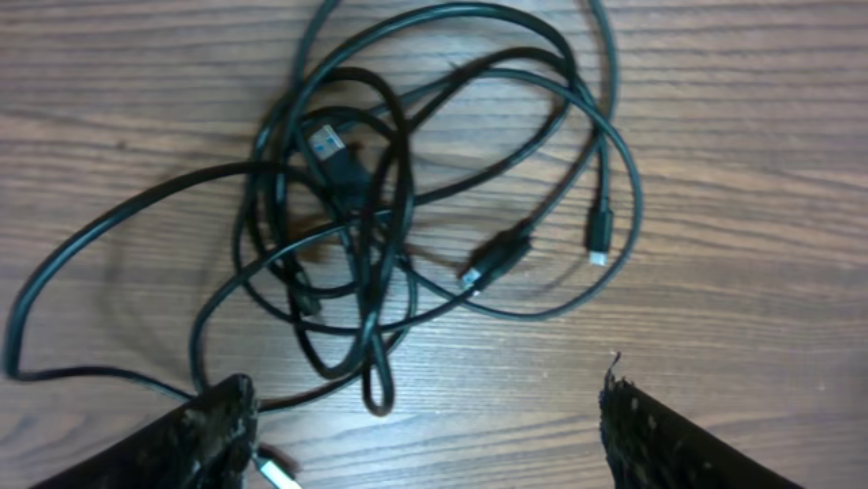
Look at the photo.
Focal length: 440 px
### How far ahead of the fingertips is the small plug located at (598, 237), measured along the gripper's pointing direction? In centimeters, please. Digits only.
13.8

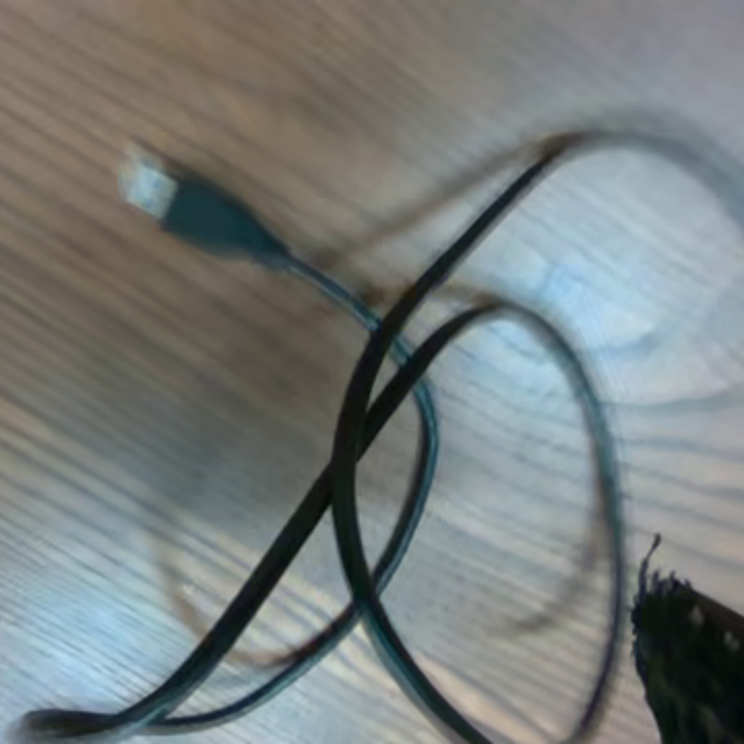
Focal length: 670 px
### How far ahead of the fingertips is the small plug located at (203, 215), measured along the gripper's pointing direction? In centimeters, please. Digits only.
12.1

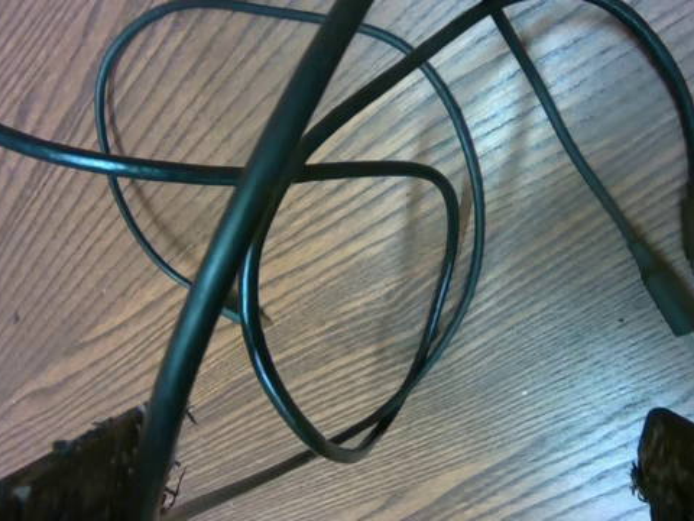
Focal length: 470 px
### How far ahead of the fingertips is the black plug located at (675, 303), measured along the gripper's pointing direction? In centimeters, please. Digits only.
8.0

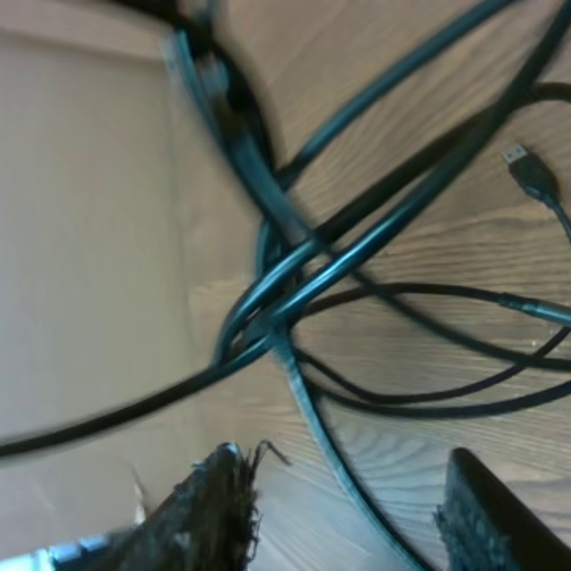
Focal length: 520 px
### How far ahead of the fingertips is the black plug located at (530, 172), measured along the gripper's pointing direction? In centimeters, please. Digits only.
23.1

